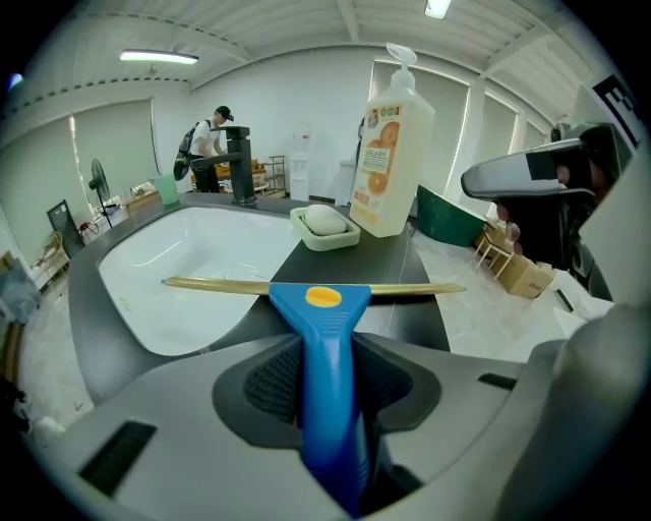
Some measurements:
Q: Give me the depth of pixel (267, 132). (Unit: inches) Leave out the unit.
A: 98.7
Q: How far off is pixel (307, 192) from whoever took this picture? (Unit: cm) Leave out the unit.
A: 253.6
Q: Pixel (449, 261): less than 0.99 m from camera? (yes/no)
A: No.
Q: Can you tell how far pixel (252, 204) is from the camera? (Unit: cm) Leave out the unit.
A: 36.7
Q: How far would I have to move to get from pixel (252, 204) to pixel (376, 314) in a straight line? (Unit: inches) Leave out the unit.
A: 14.9
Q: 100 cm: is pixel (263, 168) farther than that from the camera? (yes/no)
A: Yes.
